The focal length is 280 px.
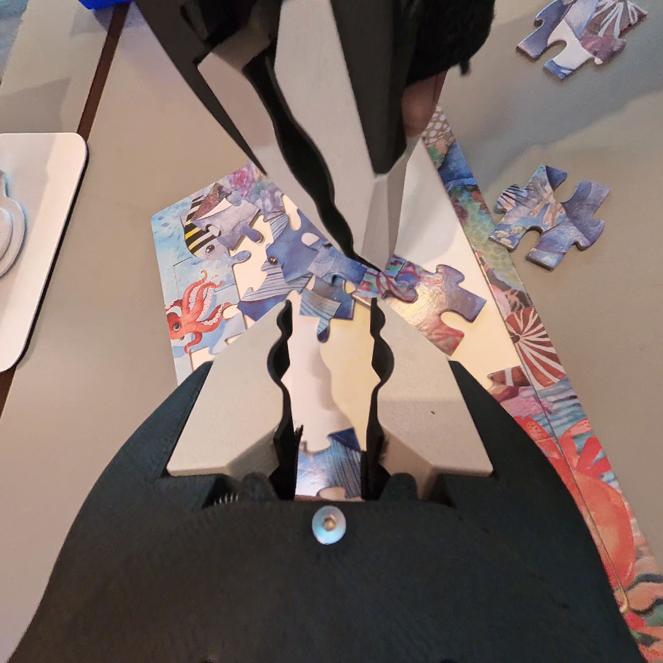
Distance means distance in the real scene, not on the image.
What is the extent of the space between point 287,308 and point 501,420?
8.8 centimetres

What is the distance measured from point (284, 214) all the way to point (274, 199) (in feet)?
0.047

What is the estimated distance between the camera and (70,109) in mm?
271

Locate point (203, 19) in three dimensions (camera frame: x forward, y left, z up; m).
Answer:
(0.078, 0.036, 0.087)

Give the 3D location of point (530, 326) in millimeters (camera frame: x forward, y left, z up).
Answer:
(137, -98, 2)

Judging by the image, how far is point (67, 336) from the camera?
0.229 metres

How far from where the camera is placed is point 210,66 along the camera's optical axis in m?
0.090

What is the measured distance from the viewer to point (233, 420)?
0.239 feet

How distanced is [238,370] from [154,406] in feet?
0.482

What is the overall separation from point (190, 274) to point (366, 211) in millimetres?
151

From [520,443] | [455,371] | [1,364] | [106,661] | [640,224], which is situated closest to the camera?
[106,661]

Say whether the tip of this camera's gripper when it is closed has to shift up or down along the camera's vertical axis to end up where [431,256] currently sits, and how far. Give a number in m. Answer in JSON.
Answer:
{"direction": "up", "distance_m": 0.026}

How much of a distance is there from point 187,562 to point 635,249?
0.199 metres

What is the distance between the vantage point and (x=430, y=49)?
7.2 centimetres

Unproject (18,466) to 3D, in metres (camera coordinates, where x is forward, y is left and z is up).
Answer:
(0.224, 0.252, -0.109)

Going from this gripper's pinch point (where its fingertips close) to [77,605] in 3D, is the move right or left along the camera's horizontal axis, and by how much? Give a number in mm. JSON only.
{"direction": "left", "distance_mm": 40}

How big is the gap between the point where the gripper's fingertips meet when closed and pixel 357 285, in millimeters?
23

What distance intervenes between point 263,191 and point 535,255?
169 millimetres

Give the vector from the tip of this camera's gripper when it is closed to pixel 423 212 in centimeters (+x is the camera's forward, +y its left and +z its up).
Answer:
(0.8, -5.2, 5.2)

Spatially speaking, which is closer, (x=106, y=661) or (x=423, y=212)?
(x=106, y=661)

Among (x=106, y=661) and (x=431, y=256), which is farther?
(x=431, y=256)

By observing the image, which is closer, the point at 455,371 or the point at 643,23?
the point at 455,371

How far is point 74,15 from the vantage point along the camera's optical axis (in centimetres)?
29.2

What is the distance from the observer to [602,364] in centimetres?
12.6

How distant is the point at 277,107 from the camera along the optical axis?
0.304 feet

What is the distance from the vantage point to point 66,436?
0.701ft

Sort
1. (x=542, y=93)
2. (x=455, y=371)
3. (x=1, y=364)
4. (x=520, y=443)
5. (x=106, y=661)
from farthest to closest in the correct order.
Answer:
1. (x=1, y=364)
2. (x=542, y=93)
3. (x=455, y=371)
4. (x=520, y=443)
5. (x=106, y=661)
